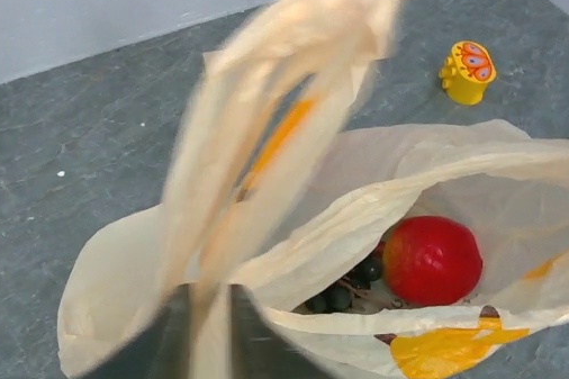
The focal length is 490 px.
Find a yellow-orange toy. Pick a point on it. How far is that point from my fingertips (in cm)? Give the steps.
Where the fingertips would meet: pixel (210, 297), depth ≈ 14.9 cm
Yellow-orange toy: pixel (466, 74), depth ≈ 49.8 cm
Forward = object depth - fingertip depth = 49.8 - 14.9 = 34.9 cm
Right of the fingertips ≈ 25.8 cm
Down from the fingertips ≈ -18.6 cm
Distance = √(forward² + right² + down²) = √(34.9² + 25.8² + (-18.6)²) = 47.2 cm
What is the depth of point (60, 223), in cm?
44.7
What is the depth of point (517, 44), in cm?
56.8
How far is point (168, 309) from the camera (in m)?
0.12
